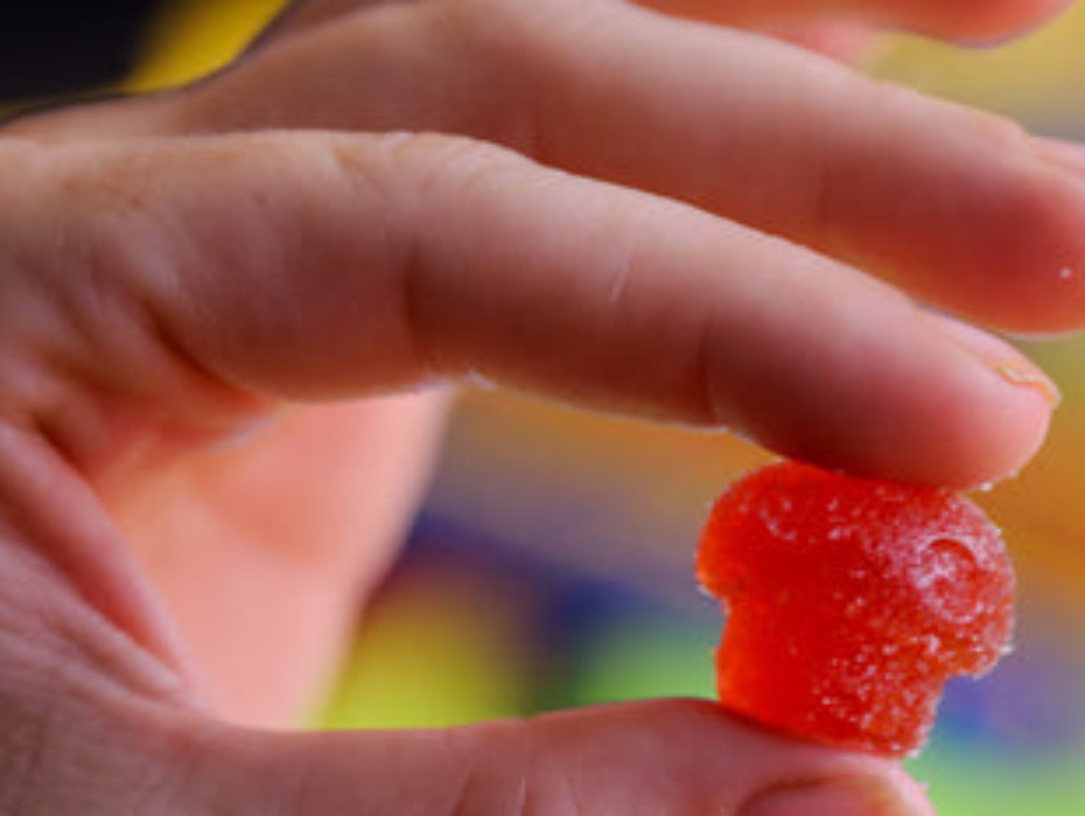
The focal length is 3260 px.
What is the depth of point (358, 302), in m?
0.251
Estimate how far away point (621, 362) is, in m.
0.246
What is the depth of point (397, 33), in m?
0.286
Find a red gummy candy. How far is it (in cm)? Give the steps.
Position in the image: (852, 604)
Edge pixels: (694, 569), (1009, 635)
Span in the image = √((1009 − 694)² + (635 − 569)²) = 322 px
Real span ≈ 2.5 cm
Depth = focal length × real span ÷ span in the image = 3260 × 2.5 ÷ 322 = 25.3 cm
